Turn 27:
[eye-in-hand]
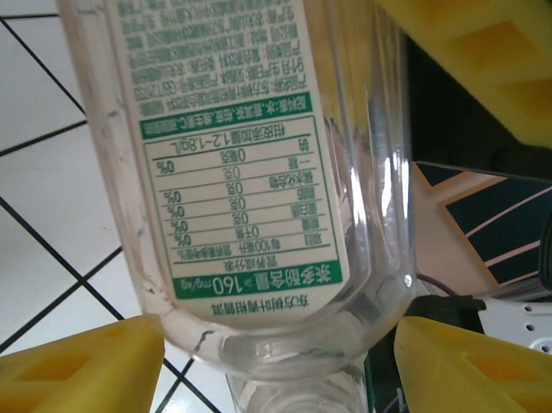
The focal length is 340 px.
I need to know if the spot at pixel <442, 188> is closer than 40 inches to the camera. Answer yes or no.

Yes

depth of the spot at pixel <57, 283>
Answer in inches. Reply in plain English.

Looking through the camera, the spot at pixel <57, 283> is about 8.7 inches away.

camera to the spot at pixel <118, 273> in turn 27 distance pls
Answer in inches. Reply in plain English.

From where the picture was taken, the spot at pixel <118, 273> in turn 27 is about 9.9 inches away.

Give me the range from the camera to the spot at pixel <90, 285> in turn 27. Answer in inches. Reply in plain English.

The depth of the spot at pixel <90, 285> in turn 27 is 9.2 inches.

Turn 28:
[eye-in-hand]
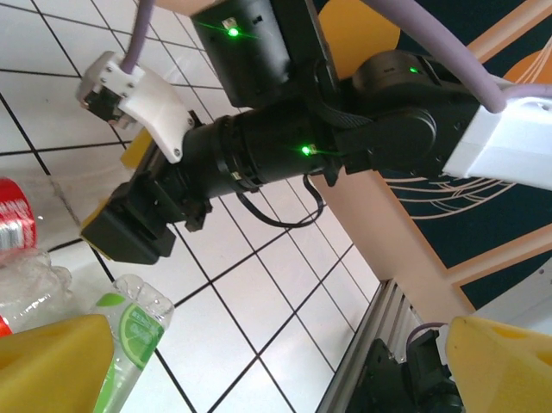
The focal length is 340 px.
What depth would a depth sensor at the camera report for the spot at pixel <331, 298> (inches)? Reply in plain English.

The z-distance from the camera to the spot at pixel <331, 298> is 21.9 inches.

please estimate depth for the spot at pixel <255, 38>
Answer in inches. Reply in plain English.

Measured from the camera, the spot at pixel <255, 38> is 7.3 inches away.

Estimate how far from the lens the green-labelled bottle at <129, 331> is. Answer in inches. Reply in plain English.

The photo places the green-labelled bottle at <129, 331> at a depth of 9.7 inches.

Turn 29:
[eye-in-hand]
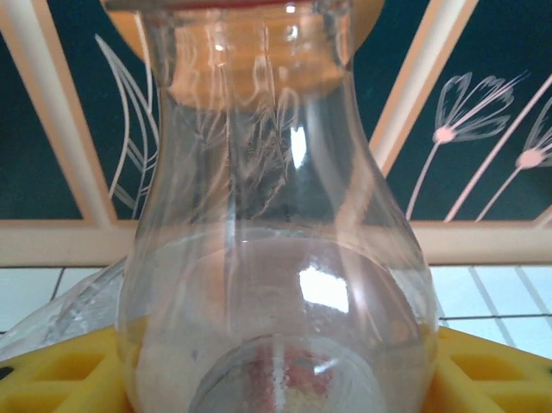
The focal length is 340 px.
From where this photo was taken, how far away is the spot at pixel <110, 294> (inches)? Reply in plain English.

The distance between the camera and the spot at pixel <110, 294> comes out to 8.9 inches.

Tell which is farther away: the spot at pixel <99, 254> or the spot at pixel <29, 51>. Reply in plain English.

Measured from the camera, the farther of the spot at pixel <99, 254> and the spot at pixel <29, 51> is the spot at pixel <99, 254>.

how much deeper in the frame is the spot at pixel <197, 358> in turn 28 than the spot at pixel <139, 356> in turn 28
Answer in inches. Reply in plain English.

How much farther the spot at pixel <197, 358> in turn 28 is than the spot at pixel <139, 356> in turn 28 from the camera: 3.6 inches.

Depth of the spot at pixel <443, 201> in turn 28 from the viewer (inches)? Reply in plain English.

Seen from the camera, the spot at pixel <443, 201> in turn 28 lies at a depth of 26.8 inches.

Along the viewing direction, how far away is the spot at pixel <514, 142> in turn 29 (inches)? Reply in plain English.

The range from the camera to the spot at pixel <514, 142> in turn 29 is 16.8 inches.

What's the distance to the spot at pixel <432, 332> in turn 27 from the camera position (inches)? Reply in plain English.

Seen from the camera, the spot at pixel <432, 332> in turn 27 lies at a depth of 3.1 inches.

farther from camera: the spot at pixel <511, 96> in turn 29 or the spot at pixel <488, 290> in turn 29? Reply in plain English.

Of the spot at pixel <511, 96> in turn 29 and the spot at pixel <488, 290> in turn 29, the more remote from the camera is the spot at pixel <488, 290> in turn 29.

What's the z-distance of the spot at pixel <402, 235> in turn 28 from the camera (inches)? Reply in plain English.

The spot at pixel <402, 235> in turn 28 lies at roughly 29.0 inches from the camera.

